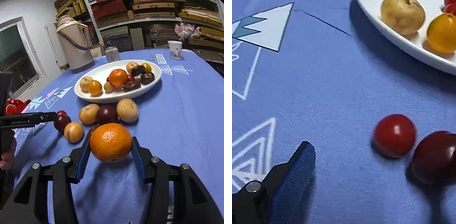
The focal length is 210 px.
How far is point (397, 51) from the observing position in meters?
0.20

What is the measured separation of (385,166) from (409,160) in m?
0.02

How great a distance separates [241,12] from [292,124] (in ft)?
0.63

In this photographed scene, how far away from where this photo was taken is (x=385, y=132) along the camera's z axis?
13.7 centimetres

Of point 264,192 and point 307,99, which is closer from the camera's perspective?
point 264,192

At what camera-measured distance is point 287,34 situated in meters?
0.22

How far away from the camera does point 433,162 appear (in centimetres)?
11.6

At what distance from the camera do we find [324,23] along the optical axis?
0.740ft

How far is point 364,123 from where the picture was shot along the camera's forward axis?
0.17 metres

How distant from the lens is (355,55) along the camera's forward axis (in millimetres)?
201

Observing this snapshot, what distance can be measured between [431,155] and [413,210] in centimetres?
4.6

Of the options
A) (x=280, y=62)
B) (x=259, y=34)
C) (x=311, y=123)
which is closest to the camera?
(x=311, y=123)

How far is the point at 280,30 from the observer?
22.2cm

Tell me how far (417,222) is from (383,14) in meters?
0.18

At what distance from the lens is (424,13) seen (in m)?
0.18

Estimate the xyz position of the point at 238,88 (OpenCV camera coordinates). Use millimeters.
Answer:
(-103, -19, 185)

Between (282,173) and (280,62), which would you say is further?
(280,62)

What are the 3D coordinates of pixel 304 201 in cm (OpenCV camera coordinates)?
(-2.9, 6.2, 13.8)

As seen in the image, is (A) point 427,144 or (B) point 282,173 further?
(A) point 427,144

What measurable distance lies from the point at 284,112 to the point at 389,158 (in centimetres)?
9.1

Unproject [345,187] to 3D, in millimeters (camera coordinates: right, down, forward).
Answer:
(0, 52, 142)

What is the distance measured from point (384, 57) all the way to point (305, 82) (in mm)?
81

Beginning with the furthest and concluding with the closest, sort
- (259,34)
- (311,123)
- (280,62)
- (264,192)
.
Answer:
(259,34) → (280,62) → (311,123) → (264,192)
